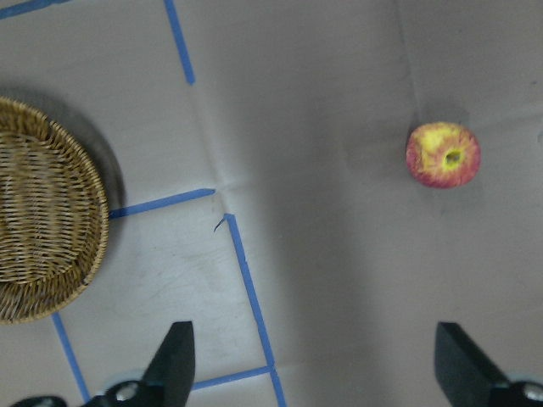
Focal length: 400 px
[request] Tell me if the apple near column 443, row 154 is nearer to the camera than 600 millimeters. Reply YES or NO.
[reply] YES.
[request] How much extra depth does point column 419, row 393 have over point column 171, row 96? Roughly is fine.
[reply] About 88 millimeters.
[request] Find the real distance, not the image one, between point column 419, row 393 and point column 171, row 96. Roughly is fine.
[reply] About 482 millimeters.
